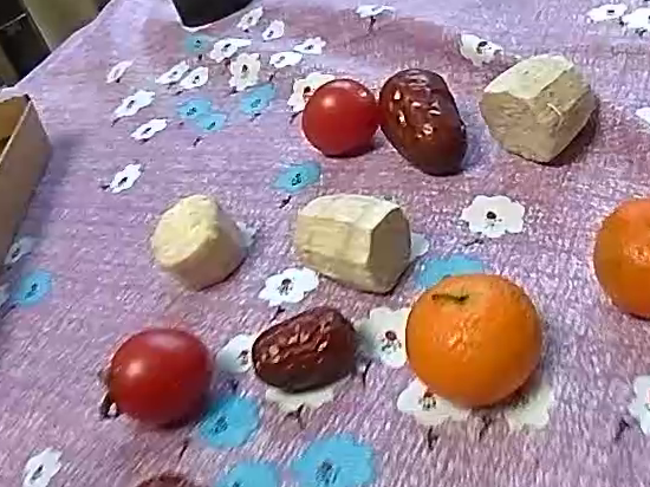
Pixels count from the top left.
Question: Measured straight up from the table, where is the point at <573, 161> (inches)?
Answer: 0.0 inches

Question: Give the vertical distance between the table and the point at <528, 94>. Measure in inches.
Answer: 1.1 inches

